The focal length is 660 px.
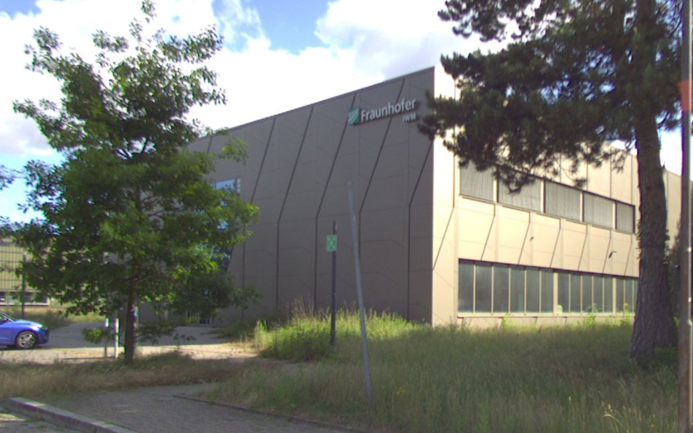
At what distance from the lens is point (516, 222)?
2818cm

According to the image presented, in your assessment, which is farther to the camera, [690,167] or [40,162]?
[40,162]

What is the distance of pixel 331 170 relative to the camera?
93.6 feet

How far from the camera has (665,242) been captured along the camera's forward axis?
12.9m

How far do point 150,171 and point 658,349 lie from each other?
11.0 metres

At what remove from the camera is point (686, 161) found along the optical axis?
5.18 meters

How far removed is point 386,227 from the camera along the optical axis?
25.8m

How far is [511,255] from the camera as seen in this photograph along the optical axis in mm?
27367

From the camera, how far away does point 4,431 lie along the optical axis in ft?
27.4

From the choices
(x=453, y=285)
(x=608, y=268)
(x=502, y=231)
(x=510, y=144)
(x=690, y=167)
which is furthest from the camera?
(x=608, y=268)

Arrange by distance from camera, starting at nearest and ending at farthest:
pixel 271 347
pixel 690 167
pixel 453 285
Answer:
pixel 690 167
pixel 271 347
pixel 453 285

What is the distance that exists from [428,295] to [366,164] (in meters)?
6.18

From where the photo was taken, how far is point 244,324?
27.2 meters

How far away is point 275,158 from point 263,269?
5.04 meters

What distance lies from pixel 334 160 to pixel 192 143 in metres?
13.7

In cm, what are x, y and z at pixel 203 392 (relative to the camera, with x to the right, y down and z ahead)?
(-215, 260, 1008)

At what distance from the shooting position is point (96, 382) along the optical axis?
11174 millimetres

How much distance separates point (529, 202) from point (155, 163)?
19181 mm

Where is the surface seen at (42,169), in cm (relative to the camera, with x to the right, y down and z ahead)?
(-597, -86, 1399)

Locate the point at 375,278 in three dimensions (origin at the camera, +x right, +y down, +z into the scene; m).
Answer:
(1.16, 2.38, 25.96)

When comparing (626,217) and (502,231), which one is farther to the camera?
(626,217)

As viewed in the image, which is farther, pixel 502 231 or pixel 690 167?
pixel 502 231

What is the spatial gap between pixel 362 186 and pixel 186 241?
14367mm
